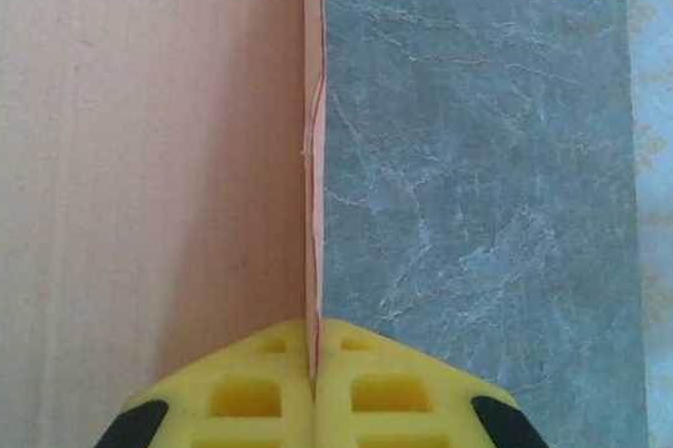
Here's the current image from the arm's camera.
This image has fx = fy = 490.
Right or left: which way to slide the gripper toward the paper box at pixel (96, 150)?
left

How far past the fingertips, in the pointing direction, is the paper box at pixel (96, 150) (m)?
0.030

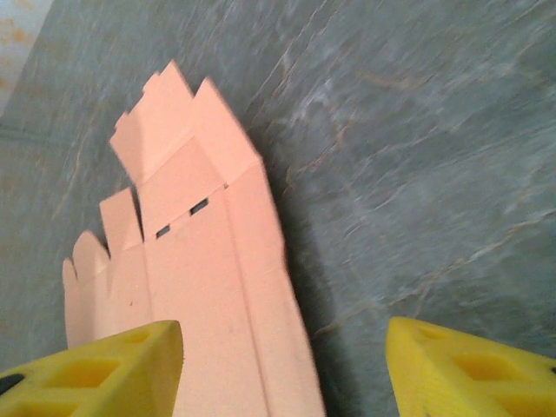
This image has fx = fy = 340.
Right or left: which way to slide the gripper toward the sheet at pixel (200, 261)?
left

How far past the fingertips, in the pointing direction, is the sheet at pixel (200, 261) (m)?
0.091

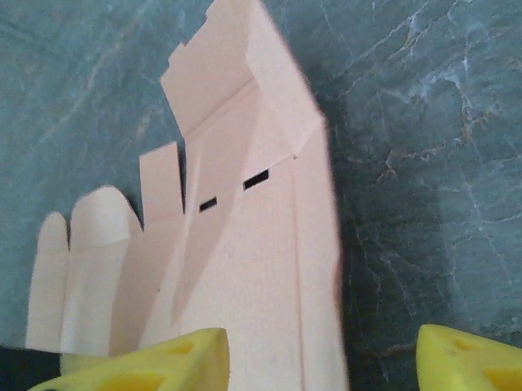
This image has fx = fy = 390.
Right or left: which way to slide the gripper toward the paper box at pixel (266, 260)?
left

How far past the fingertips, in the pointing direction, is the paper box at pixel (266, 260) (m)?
0.069

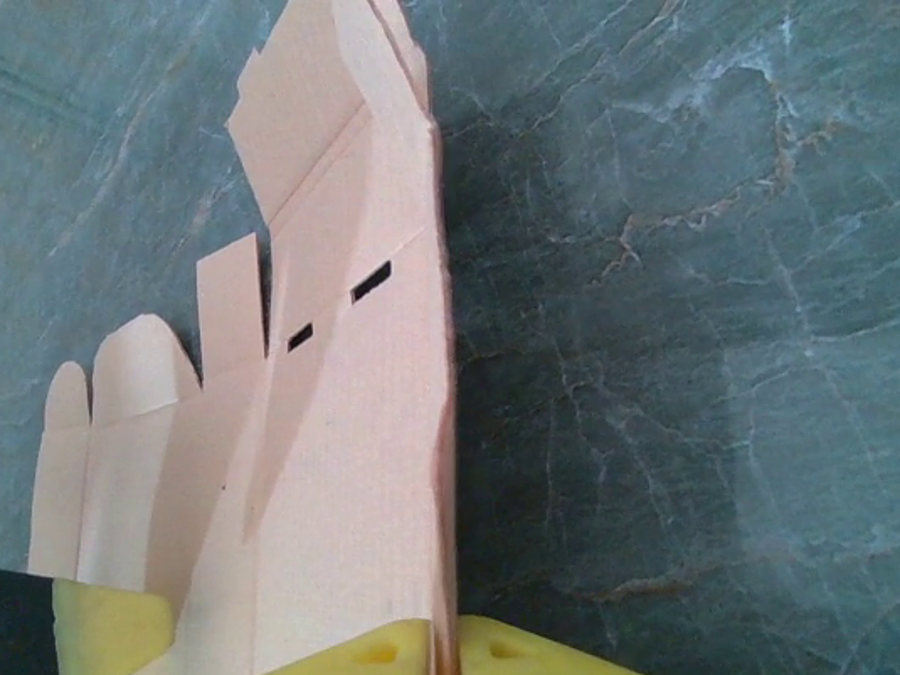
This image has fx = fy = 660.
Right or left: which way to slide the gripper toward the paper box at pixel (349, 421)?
left

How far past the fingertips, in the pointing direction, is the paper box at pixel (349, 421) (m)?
0.083

